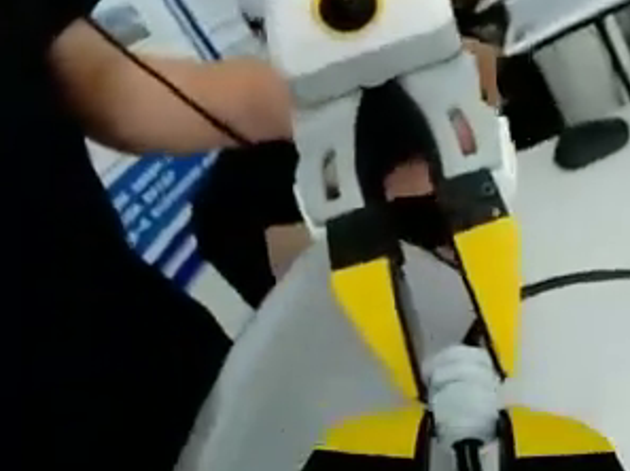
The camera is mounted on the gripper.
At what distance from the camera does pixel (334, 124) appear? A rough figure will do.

18 cm

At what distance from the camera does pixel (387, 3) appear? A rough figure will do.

15 cm

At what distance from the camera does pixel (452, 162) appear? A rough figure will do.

15 cm

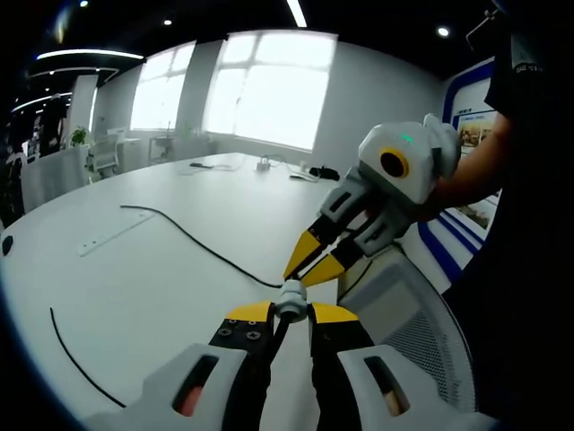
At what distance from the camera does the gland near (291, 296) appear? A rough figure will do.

12 cm

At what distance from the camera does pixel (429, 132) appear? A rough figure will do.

12 cm

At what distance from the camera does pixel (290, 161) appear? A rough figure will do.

255 cm

